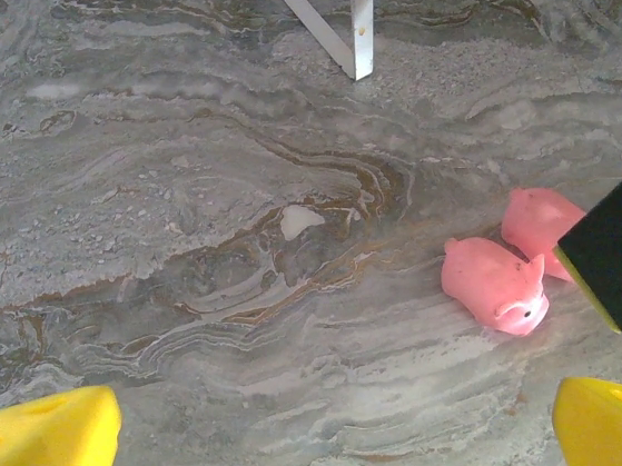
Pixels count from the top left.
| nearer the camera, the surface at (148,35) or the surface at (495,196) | surface at (495,196) |
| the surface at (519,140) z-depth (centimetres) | 22.9 |
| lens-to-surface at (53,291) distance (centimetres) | 21.6 |
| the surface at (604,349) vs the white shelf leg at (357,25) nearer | surface at (604,349) |
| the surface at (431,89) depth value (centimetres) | 24.9 |
